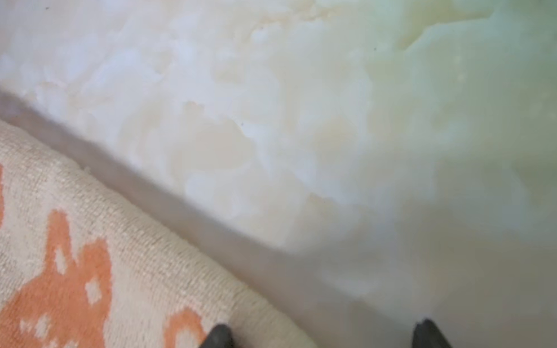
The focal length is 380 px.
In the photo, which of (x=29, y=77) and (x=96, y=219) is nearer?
(x=96, y=219)

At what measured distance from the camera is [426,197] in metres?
0.103

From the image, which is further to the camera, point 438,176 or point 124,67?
point 124,67

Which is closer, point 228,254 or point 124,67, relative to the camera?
point 228,254

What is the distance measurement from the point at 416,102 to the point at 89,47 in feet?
0.447

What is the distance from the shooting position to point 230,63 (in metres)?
0.135

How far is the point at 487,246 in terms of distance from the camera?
3.76 inches

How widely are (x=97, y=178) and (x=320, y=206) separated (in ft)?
0.293

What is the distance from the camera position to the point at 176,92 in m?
0.143

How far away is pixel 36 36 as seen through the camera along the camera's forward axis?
18.0 cm

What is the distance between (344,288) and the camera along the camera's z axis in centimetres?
11.0

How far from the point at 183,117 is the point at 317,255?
6.7cm

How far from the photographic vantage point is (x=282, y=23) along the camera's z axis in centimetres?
12.8

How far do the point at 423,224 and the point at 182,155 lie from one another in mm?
84

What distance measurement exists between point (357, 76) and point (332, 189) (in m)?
0.034

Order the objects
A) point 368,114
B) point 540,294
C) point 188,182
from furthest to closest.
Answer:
1. point 188,182
2. point 368,114
3. point 540,294

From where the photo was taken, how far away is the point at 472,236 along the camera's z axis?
0.097 m

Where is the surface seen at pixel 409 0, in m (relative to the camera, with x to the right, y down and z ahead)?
(0.041, -0.051, 0.110)

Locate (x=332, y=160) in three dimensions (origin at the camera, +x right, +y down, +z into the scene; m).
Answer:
(0.017, -0.004, 0.115)

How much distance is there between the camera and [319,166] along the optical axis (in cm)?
11.7

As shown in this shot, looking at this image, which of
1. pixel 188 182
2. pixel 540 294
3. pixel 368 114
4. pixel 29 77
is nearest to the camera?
pixel 540 294

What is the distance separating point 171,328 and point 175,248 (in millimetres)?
20

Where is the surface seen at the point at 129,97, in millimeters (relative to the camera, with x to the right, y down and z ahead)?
(-57, -29, 152)
